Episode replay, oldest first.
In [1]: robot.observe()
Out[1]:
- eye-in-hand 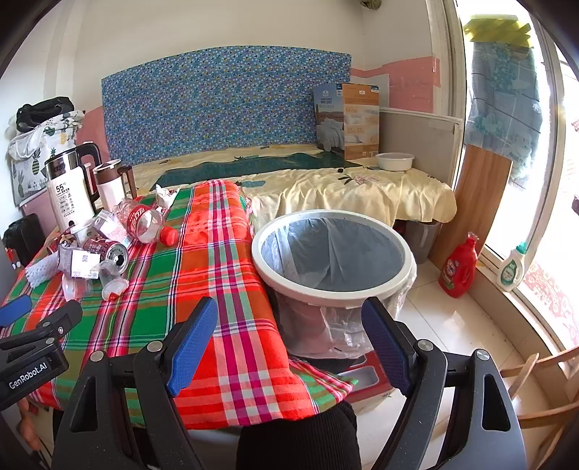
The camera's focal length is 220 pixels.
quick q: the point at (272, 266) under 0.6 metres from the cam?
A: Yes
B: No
A
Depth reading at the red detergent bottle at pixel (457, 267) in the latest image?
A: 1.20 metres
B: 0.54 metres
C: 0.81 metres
C
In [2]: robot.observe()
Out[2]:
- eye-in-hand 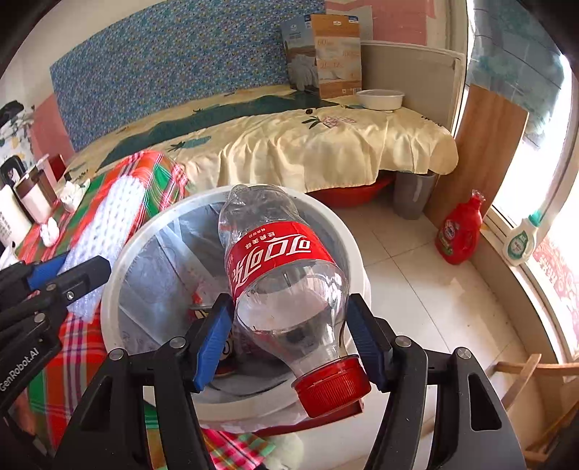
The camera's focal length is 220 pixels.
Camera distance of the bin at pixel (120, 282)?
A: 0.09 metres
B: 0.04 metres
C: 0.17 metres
C
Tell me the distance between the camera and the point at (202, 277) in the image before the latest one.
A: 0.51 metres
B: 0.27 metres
B
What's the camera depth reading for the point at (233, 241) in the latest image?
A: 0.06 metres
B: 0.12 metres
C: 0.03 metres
B
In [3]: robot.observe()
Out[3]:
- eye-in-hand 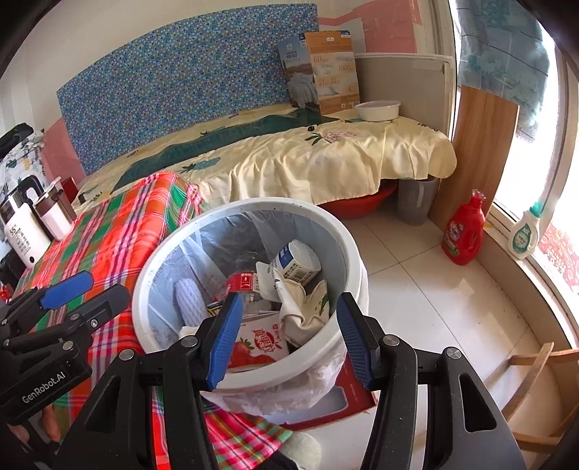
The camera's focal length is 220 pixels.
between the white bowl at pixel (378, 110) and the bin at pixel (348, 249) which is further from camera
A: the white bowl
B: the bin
A
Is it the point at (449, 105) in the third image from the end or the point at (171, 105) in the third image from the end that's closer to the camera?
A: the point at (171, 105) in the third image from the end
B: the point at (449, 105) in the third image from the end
B
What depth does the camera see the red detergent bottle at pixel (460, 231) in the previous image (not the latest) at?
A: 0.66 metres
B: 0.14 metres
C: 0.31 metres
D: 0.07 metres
A
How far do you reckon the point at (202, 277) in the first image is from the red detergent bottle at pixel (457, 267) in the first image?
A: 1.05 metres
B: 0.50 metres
A
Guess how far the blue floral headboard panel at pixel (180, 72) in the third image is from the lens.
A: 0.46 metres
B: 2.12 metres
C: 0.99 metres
C
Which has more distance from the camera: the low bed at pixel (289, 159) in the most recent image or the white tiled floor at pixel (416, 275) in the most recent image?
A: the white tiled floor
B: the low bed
A
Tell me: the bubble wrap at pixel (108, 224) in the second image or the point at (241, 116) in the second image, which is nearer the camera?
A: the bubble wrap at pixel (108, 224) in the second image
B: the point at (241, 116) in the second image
A
